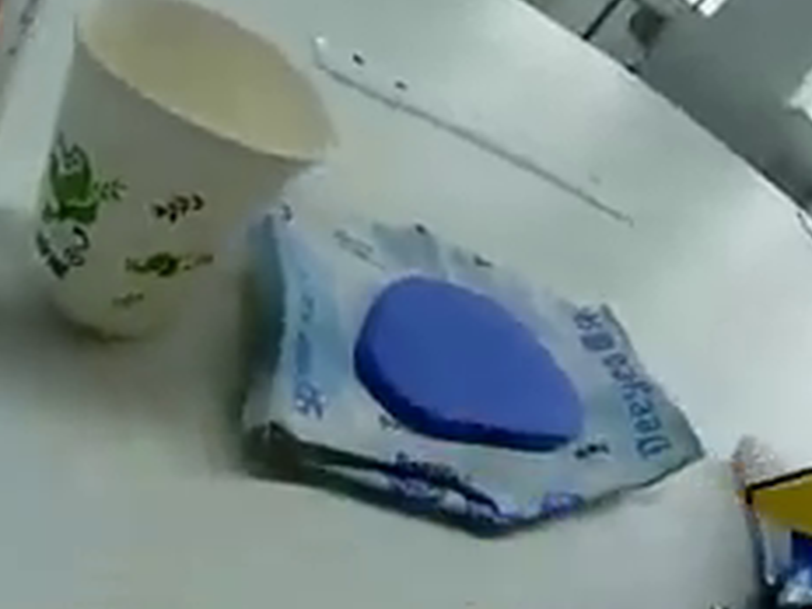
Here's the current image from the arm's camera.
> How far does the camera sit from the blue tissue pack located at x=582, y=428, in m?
0.291
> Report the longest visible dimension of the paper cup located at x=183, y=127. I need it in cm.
8.8
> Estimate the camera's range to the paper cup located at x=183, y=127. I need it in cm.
15.8
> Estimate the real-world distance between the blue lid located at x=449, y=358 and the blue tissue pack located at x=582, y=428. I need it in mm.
72
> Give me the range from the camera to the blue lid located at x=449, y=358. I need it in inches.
10.6
